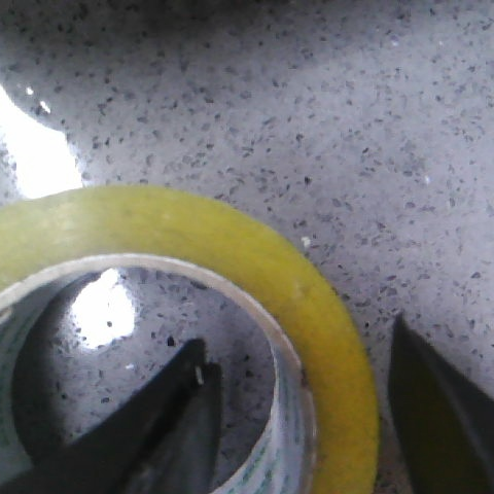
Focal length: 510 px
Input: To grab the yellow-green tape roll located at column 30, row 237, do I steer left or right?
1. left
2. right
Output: 1.
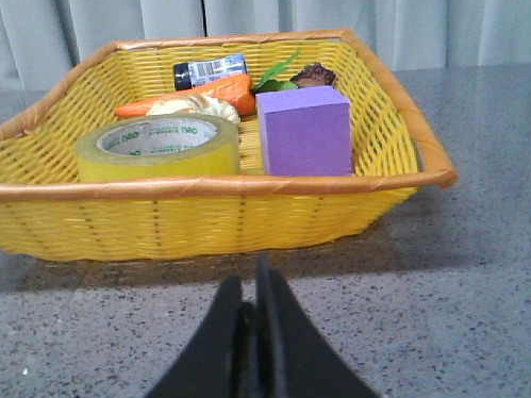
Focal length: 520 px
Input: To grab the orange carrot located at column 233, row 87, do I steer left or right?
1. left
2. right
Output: 1.
